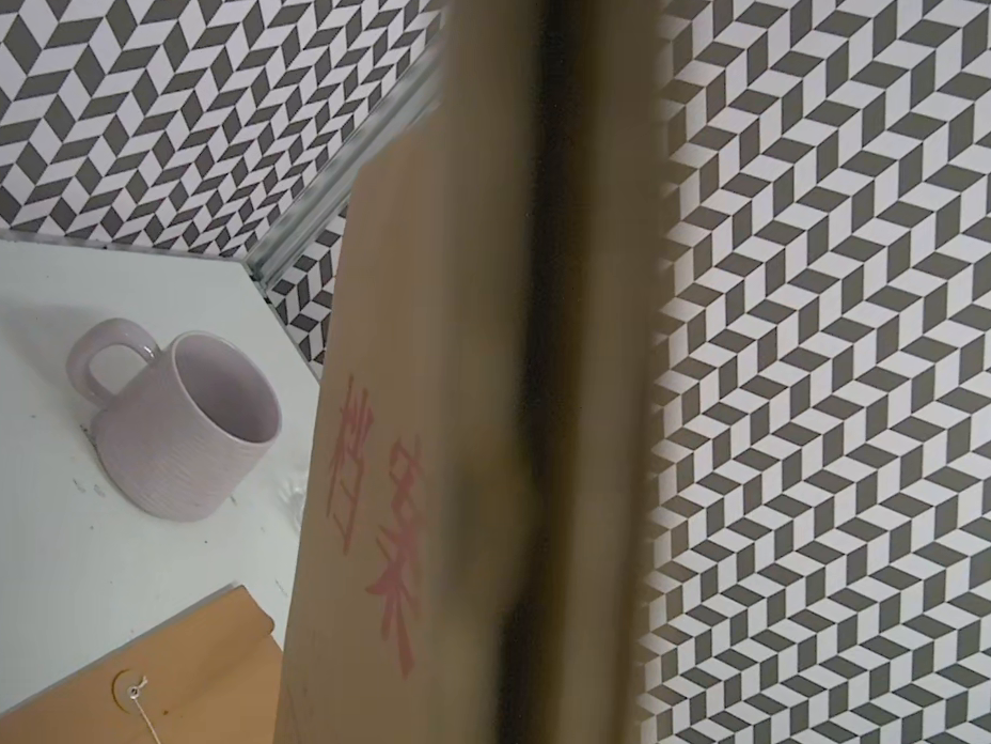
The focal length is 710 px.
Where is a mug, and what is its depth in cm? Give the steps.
Location: (189, 422)
Opposite edges: (104, 468), (228, 343)
Size in pixels = sqrt((228 - 104)**2 + (468 - 343)**2) = 176 px
Physical size ~ 11.8 cm
Distance = focal length * physical size / size in pixels = 710 * 11.8 / 176 = 47.6 cm
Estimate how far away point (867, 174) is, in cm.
59.5
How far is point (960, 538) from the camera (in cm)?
61.8
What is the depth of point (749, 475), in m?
0.671
